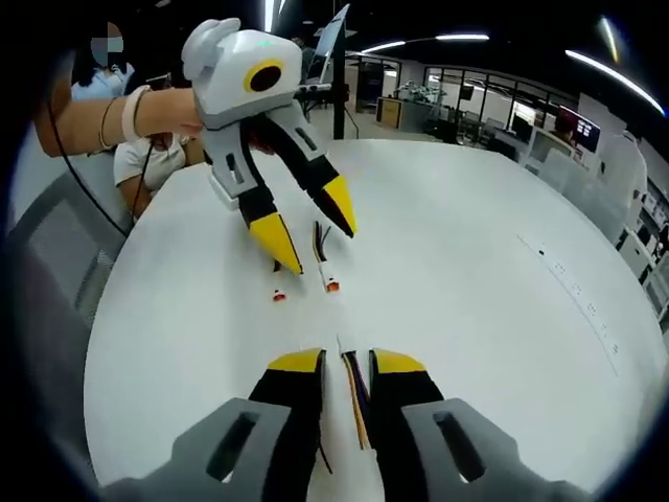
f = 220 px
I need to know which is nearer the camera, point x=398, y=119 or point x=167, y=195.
point x=167, y=195

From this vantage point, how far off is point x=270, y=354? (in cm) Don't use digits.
fourteen centimetres

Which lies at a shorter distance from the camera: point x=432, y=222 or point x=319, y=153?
point x=319, y=153

